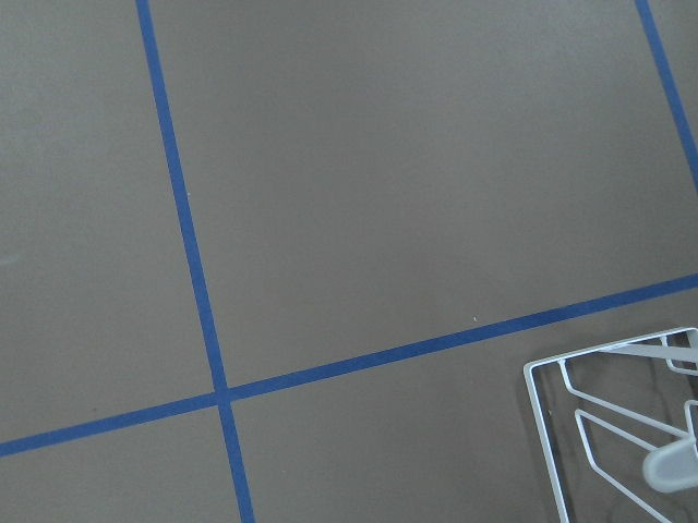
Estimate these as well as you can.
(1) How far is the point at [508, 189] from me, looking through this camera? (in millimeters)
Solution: About 405 millimeters.
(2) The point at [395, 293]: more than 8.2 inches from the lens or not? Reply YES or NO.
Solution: YES
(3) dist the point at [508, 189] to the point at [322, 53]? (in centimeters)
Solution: Best guess: 19.0 centimeters.
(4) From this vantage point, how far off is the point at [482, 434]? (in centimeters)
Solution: 38.5 centimeters, roughly.
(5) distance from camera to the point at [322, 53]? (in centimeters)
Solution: About 42.2 centimeters from the camera.
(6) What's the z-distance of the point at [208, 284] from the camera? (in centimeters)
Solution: About 40.5 centimeters.
